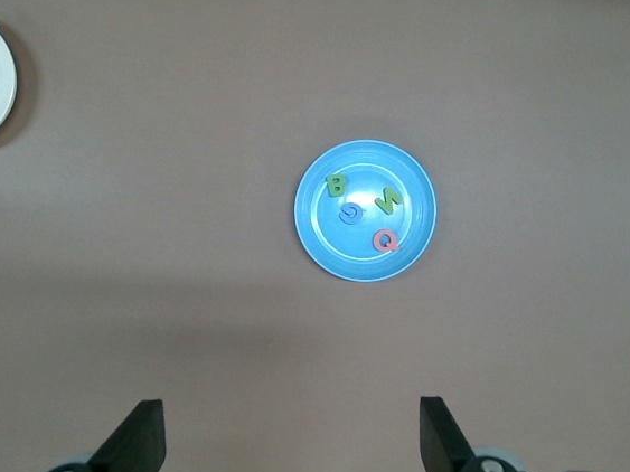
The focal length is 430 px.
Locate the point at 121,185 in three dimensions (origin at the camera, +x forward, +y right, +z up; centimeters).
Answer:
(63.4, -28.2, 7.4)

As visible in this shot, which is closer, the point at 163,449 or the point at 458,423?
the point at 163,449

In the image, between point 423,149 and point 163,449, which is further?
point 423,149

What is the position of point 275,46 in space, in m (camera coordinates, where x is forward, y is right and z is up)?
(0.626, -0.056, 0.271)

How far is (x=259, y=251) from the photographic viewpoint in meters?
0.631

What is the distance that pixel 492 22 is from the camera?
61.8 cm

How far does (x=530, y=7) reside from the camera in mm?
616

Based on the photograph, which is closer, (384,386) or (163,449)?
(163,449)

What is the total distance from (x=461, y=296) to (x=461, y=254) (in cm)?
6.2

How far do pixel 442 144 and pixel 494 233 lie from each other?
5.82 inches

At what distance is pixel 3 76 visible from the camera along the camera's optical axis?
0.625 metres

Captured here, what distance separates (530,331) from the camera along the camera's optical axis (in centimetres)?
62.2

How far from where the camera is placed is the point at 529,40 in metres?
0.617

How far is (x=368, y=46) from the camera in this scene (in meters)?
0.622

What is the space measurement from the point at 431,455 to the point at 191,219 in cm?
55.3

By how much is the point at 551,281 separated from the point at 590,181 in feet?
0.505

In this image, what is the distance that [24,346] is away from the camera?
0.640 meters

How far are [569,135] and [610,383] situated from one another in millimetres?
368

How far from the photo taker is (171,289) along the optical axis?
63.5 cm

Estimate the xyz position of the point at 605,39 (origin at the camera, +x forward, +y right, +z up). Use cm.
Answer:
(61.4, 41.5, 28.0)

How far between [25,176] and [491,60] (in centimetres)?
69.7
